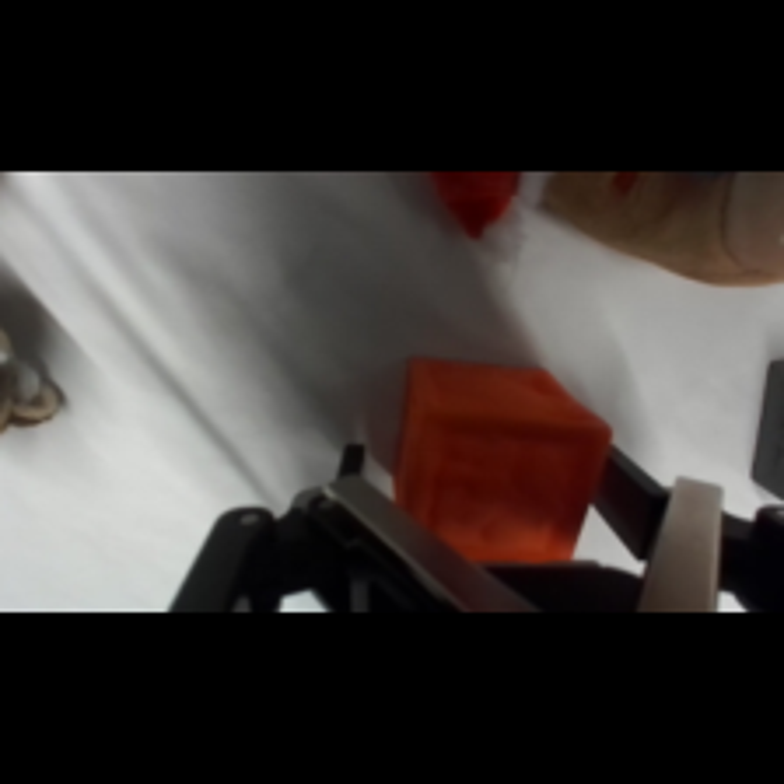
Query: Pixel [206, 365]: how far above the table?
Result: 0.0 inches
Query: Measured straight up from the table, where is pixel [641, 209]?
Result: 2.0 inches
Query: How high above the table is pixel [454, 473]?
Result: 2.0 inches
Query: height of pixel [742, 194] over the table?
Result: 2.7 inches
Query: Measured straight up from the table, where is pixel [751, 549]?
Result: 3.2 inches
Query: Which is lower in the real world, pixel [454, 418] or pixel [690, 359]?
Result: Pixel [690, 359]
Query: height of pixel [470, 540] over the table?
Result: 2.0 inches
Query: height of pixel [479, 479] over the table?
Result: 2.0 inches
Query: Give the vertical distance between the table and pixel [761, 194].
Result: 2.7 inches
